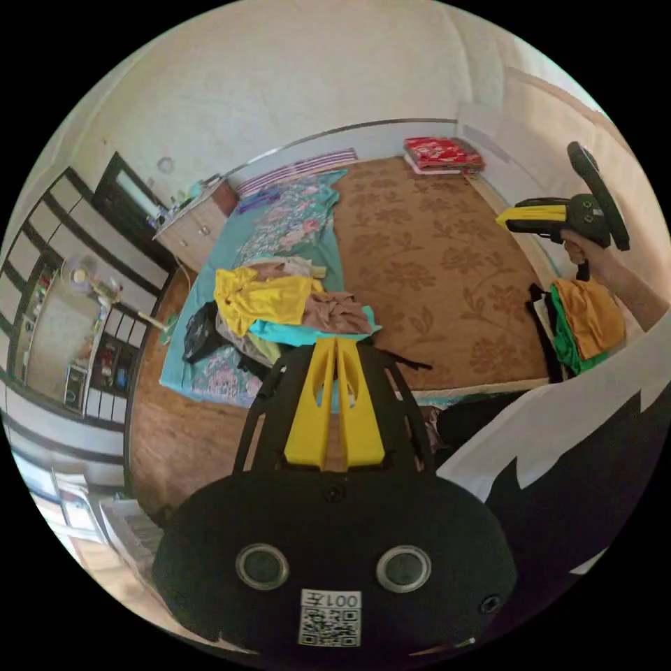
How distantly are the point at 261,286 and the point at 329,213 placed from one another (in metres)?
1.01

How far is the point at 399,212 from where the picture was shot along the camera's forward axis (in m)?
1.33

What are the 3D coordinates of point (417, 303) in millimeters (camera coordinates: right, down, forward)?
(424, -209, 1017)

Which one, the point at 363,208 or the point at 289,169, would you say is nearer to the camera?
the point at 363,208

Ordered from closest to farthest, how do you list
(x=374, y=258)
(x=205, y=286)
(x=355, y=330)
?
(x=355, y=330) < (x=374, y=258) < (x=205, y=286)

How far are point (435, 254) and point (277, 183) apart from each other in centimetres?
242.1

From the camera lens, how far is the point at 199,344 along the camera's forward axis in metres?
1.12

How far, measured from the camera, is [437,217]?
4.013ft

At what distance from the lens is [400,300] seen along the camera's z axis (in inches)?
41.30

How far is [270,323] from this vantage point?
928 mm

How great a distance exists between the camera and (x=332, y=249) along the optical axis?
1324 millimetres

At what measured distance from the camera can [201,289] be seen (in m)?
1.59

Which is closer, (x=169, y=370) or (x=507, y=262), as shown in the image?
(x=507, y=262)

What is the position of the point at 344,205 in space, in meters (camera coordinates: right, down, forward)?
(0.047, -1.219, 1.528)

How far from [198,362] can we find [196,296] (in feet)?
2.51

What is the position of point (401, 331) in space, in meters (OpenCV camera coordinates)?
(0.316, -0.053, 0.982)

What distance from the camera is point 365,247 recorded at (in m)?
1.26

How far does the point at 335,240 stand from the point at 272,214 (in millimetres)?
1030

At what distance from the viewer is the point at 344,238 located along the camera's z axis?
1.35 metres

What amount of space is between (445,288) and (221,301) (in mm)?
1338

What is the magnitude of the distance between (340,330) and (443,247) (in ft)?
3.03

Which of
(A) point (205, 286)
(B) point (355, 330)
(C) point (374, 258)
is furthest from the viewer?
(A) point (205, 286)
